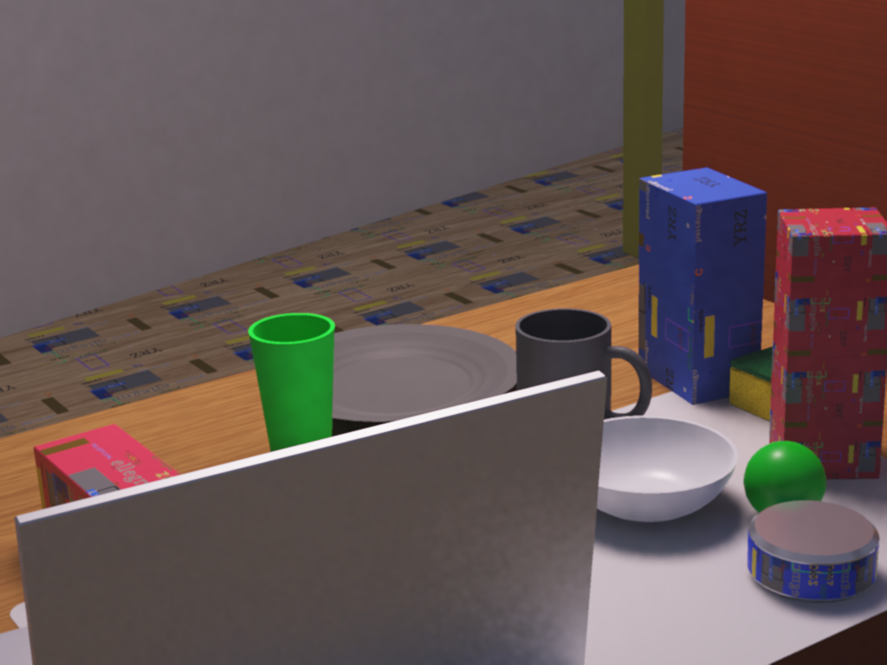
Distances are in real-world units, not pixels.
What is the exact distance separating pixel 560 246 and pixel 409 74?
2.404 feet

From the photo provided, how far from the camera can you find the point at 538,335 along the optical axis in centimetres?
127.6

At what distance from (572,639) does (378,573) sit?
6.16 inches

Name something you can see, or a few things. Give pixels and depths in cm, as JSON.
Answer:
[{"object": "cup", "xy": [294, 377], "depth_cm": 119.0}, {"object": "can", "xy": [812, 551], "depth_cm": 101.3}]

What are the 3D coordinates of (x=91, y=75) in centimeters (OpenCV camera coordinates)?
(-89.1, -65.0, 397.5)

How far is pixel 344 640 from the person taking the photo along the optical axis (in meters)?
0.846

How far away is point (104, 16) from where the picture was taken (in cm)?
396.2

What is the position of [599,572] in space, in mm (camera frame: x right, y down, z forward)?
(106, 163, 1067)

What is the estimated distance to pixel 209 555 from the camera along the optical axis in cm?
77.9

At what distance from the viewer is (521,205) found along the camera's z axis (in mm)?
4894

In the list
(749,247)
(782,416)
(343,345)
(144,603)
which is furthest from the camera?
(343,345)

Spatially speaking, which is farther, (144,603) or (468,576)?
(468,576)

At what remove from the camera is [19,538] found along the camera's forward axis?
0.724 meters

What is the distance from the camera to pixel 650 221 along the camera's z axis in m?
1.334

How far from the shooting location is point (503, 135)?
16.728 ft

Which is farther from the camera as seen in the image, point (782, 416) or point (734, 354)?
point (734, 354)

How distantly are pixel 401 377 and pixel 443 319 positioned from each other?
0.516 feet

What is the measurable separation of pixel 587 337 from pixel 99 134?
117.22 inches
